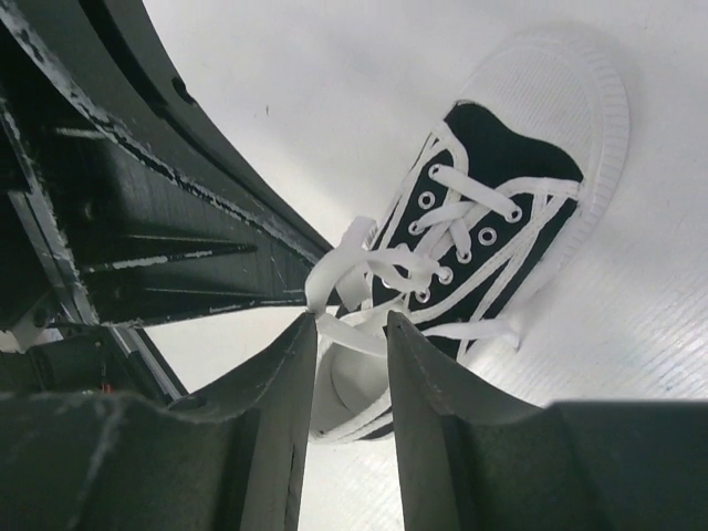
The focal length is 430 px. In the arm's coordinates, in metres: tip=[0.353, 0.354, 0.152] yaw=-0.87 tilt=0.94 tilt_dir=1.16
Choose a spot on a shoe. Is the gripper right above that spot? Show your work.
Shoe: at (510, 183)
Spot straight below the gripper: (427, 298)
Gap right in the picture ≈ 0.032 m
Gap up in the picture ≈ 0.055 m
Picture right, in the arm's axes = (cos(yaw), sin(yaw)) = (cos(-0.87), sin(-0.87)) = (0.645, -0.764)
Picture up, in the arm's axes = (-sin(yaw), cos(yaw)) = (0.764, 0.645)
Move = gap right × picture right + gap up × picture up = 0.032 × (0.645, -0.764) + 0.055 × (0.764, 0.645) = (0.063, 0.011) m
Goal = tip + move = (0.353, 0.354) + (0.063, 0.011) = (0.416, 0.365) m
Length of the move = √(0.063² + 0.011²) = 0.064 m
Lined up (within 0.02 m)? 0.064 ≥ 0.02, so no
